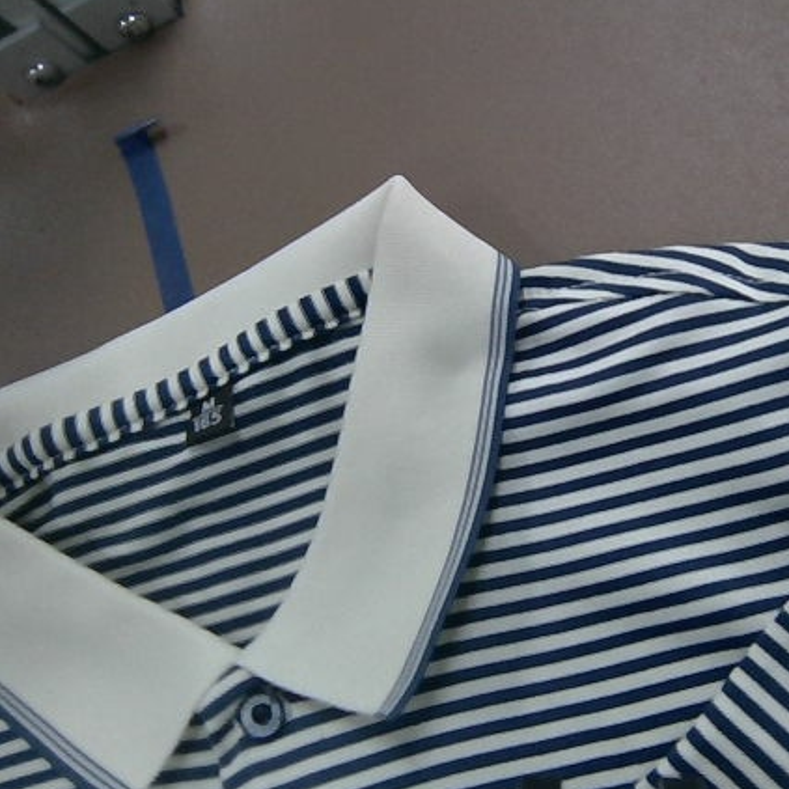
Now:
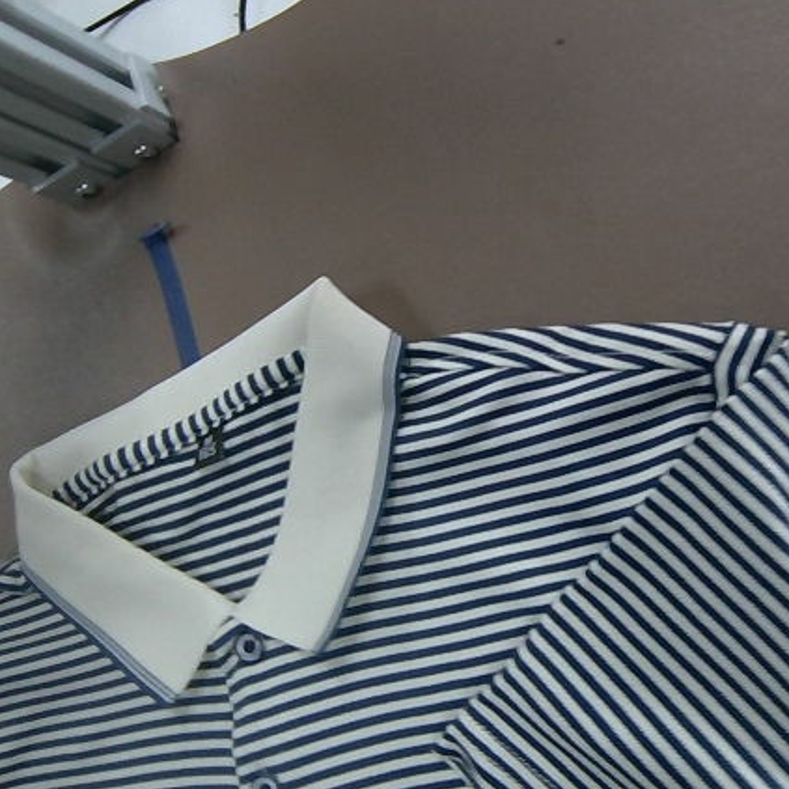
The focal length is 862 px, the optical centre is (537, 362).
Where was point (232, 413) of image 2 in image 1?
[249, 364]
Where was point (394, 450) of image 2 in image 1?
[503, 413]
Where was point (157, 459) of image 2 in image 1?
[125, 434]
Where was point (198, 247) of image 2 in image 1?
[200, 152]
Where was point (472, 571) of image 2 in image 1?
[630, 587]
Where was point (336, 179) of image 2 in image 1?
[409, 64]
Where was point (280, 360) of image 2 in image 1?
[329, 289]
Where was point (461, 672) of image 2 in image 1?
[616, 743]
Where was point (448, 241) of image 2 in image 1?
[574, 138]
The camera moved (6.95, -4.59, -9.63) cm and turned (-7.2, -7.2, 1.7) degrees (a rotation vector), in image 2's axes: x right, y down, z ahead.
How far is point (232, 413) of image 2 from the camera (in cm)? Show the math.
Same point in image 1: (249, 364)
Lens distortion: small
Without the rotation = (249, 364) rotated by (7.2, 7.2, -1.7) degrees = (362, 264)
Disparity in y = 264 - 413 = -149 px
Pixels from centre = 264 - 362 = -98 px
Depth = (focal length × move down - pixels from centre × move ahead) / disparity = (862 × (-4.59) - (-98) × (-9.63)) / (-149) = (-3956.58 - 943.74) / (-149) = -4900.32 / (-149) = 32.9 cm
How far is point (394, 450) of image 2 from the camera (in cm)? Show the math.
Same point in image 1: (503, 413)
Lens distortion: small
Without the rotation = (503, 413) rotated by (7.2, 7.2, -1.7) degrees = (612, 304)
Disparity in x = 612 - 394 = 218 px
Pixels from centre = 612 - 537 = 75 px
Depth = (focal length × move right - pixels from centre × move ahead) / disparity = (862 × 6.95 - 75 × (-9.63)) / 218 = (5990.9 - (-722.25)) / 218 = 6713.15 / 218 = 30.8 cm
